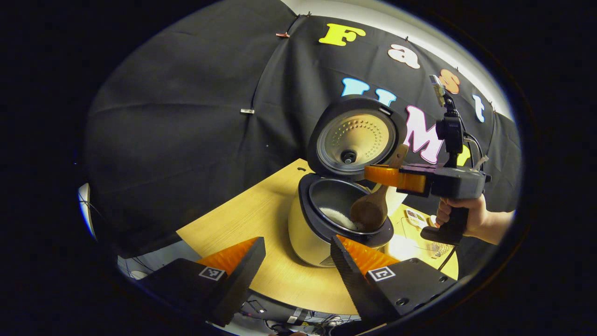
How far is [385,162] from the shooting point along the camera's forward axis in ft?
1.21

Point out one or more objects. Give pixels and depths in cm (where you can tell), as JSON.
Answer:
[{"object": "rice cooker", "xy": [308, 233], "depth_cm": 23.5}, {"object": "table", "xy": [252, 219], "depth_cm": 36.7}, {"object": "wooden spoon", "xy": [370, 211]}]

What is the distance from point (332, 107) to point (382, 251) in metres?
0.49

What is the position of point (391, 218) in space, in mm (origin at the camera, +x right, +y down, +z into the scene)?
(431, 251, 563)

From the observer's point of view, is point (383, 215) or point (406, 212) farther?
point (406, 212)

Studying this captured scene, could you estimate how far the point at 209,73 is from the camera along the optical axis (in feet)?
1.45

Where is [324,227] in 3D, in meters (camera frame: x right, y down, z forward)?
(0.045, 0.110, 0.232)

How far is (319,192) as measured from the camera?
0.38 metres

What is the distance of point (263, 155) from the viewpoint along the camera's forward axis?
3.139 ft

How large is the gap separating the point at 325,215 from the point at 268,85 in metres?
0.92

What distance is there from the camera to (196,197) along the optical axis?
72.0 centimetres

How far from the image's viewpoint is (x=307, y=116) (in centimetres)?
82.7

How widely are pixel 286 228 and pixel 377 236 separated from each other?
0.23m

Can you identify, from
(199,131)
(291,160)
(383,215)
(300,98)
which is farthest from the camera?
(291,160)

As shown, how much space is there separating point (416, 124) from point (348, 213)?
2.478 feet

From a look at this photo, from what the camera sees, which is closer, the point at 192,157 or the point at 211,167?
the point at 192,157

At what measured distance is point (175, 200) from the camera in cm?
57.4

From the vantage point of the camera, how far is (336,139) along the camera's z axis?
0.34 meters
